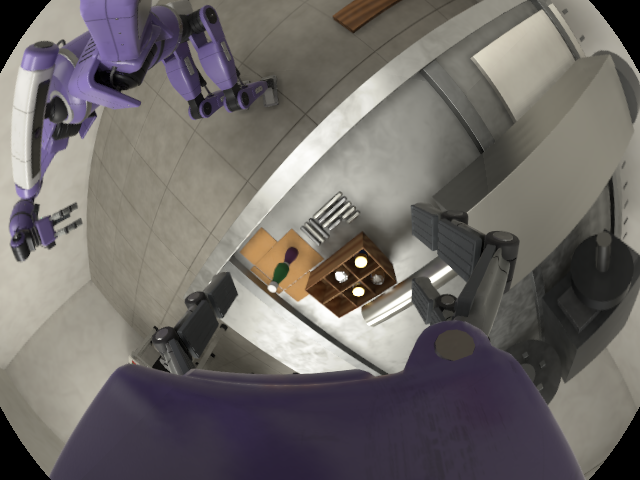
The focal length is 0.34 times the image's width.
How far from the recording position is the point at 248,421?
0.071ft

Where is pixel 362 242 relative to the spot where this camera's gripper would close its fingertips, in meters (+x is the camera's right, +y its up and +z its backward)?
(0.110, 0.015, -0.407)

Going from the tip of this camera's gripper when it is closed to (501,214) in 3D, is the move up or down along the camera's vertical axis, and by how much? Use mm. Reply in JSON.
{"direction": "up", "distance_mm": 71}

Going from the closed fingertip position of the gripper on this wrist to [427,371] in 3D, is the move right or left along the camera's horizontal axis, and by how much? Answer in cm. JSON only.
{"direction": "right", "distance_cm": 1.7}

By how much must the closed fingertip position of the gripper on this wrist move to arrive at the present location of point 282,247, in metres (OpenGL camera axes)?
(-0.119, -0.002, -0.537)

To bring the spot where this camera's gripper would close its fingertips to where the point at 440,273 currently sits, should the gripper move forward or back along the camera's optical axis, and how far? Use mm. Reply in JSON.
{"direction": "forward", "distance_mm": 304}

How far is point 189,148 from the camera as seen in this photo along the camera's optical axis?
1356mm

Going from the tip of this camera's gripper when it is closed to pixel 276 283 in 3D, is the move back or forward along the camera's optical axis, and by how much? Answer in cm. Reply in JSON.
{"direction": "forward", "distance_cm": 37.4}

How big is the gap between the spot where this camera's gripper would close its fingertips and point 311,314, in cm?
70.7

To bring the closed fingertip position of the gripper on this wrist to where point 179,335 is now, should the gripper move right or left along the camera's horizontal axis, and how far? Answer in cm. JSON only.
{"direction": "left", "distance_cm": 7.1}

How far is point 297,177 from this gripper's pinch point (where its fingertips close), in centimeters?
41.3

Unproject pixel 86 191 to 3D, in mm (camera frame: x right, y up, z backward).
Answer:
(-3309, 687, -1733)

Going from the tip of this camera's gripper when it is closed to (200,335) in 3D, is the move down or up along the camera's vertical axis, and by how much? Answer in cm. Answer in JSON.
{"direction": "down", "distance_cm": 3.0}

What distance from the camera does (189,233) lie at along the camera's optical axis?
67.28 inches

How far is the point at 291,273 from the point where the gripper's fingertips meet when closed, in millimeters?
593

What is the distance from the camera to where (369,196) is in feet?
1.87

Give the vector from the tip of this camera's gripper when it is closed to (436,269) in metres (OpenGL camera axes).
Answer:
(0.273, -0.047, -0.312)

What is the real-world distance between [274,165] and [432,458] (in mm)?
1457

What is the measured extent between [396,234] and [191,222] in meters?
1.70

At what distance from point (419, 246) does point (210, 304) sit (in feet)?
2.01
